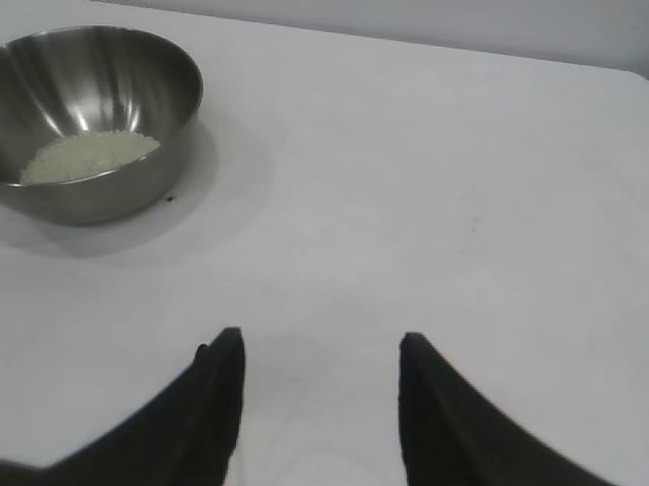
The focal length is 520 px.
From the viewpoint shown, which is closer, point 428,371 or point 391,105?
point 428,371

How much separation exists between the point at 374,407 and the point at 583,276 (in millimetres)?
176

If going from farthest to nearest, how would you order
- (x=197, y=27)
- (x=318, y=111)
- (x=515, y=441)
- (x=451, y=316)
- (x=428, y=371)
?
(x=197, y=27)
(x=318, y=111)
(x=451, y=316)
(x=428, y=371)
(x=515, y=441)

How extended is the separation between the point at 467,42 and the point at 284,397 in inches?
17.00

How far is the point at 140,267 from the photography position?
14.08 inches

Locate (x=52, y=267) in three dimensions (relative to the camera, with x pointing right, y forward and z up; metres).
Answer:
(-0.187, 0.356, -0.024)

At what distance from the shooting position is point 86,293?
34.3 cm

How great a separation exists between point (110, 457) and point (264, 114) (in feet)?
1.388

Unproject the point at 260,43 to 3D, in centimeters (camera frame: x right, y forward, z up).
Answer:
(-7.1, 54.7, 19.8)

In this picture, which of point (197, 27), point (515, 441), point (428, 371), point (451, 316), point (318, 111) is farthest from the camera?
point (197, 27)

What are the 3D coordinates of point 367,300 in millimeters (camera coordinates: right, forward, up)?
(26, 344, -45)

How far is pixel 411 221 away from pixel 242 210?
0.418ft

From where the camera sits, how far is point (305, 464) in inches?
10.94

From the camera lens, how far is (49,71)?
16.22 inches

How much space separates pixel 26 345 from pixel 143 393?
0.082m

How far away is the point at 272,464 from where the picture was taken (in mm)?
277

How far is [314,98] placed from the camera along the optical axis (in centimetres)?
48.7

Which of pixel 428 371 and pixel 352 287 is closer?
pixel 428 371

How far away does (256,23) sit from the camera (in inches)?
22.50

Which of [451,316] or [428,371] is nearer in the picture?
[428,371]

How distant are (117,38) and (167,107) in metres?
0.065

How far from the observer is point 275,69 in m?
0.517

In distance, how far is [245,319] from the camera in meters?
0.333
